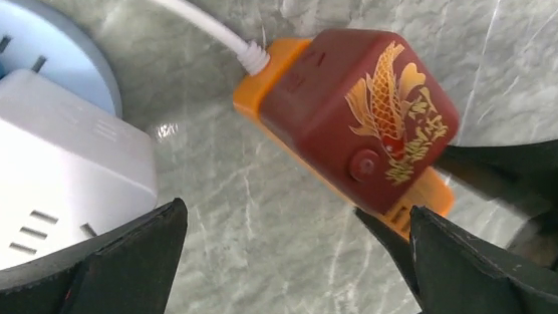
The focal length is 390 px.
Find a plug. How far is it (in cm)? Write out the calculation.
Position in the image: (347, 98)
Edges: (319, 177), (418, 58)
Apparent span = sqrt((418 - 319)^2 + (177 - 58)^2) = 155 px
Actual span ≈ 5.8 cm
Depth = focal length * actual span / apparent span = 390 * 5.8 / 155 = 14.6 cm
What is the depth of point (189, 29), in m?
0.195
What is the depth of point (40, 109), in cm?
12.7
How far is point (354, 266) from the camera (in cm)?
30.3
